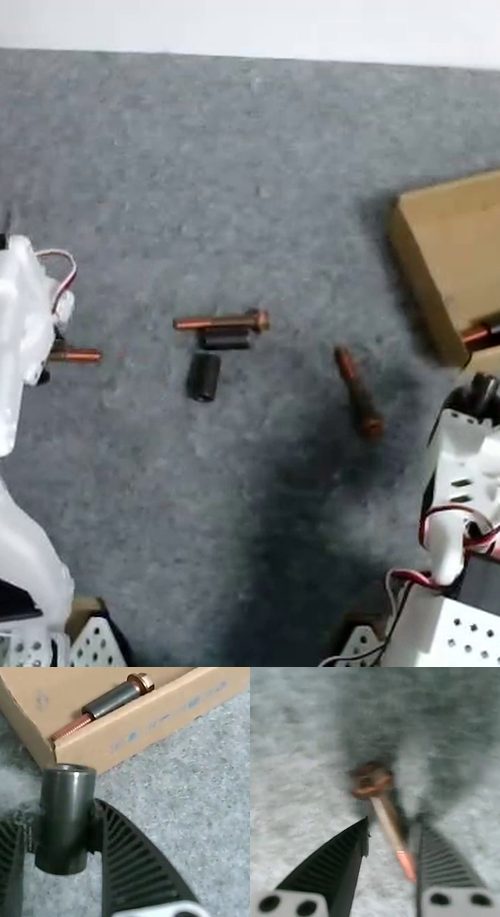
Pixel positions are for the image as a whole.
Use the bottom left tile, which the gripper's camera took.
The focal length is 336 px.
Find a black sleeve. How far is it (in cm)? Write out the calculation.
Location: (63, 808)
Opposite edges: (39, 816), (91, 822)
Span in pixels = sqrt((91 - 39)**2 + (822 - 816)**2) = 52 px
True span ~ 1.9 cm
Depth = focal length * true span / span in pixels = 336 * 1.9 / 52 = 12.3 cm
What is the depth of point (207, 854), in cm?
17.3
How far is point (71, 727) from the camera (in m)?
0.203
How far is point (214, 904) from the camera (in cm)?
16.1
